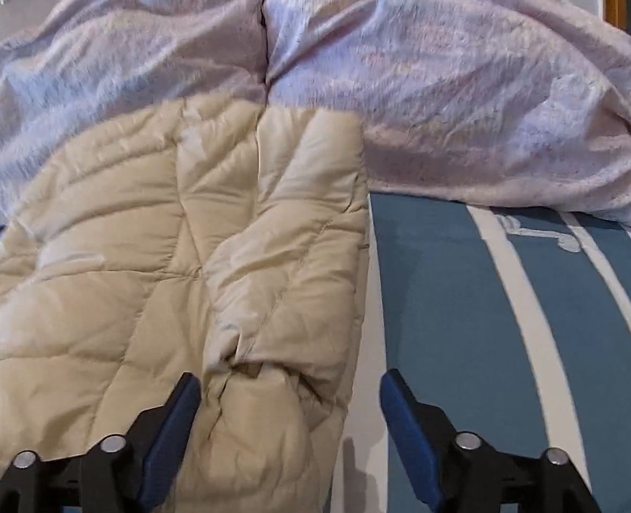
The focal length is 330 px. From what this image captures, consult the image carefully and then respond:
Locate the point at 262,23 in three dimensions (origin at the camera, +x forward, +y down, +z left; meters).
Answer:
(0.321, -0.283, 0.056)

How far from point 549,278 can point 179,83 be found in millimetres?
423

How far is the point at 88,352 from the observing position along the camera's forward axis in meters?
0.105

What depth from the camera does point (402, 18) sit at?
244 millimetres

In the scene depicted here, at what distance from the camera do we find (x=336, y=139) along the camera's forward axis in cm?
18.2

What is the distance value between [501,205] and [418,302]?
0.584 feet

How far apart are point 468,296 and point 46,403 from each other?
0.260 metres

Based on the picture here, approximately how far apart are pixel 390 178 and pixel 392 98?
0.085 m

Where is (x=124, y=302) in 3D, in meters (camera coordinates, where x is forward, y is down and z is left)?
(0.123, 0.018, 0.081)

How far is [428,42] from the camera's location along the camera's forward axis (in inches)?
9.91

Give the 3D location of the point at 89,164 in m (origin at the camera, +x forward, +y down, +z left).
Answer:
(0.183, -0.069, 0.153)

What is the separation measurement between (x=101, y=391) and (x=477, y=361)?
0.205m

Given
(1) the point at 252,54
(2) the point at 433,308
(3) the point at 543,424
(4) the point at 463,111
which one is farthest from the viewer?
(1) the point at 252,54

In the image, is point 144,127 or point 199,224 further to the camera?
point 144,127

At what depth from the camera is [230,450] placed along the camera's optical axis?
0.276ft

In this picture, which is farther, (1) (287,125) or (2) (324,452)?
(1) (287,125)

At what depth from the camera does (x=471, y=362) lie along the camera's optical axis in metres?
0.184

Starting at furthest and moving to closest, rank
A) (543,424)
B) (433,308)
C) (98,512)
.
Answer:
(433,308) → (543,424) → (98,512)

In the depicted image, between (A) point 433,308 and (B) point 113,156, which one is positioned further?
(A) point 433,308

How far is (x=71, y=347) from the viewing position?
0.103 m

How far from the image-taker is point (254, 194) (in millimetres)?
176

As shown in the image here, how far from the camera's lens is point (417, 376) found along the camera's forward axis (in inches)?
7.08

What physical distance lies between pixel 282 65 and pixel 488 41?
0.219m
